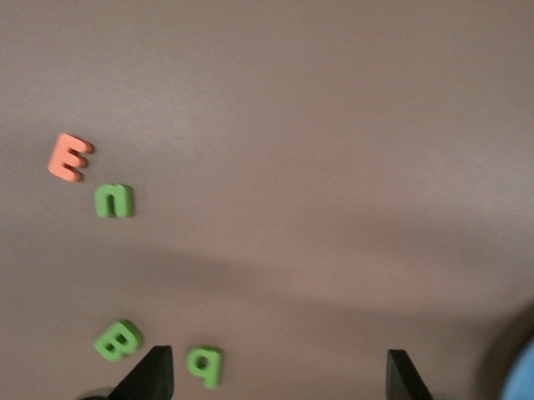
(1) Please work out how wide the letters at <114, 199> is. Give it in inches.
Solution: About 1.1 inches
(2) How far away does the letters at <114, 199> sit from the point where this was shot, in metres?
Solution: About 0.273 metres
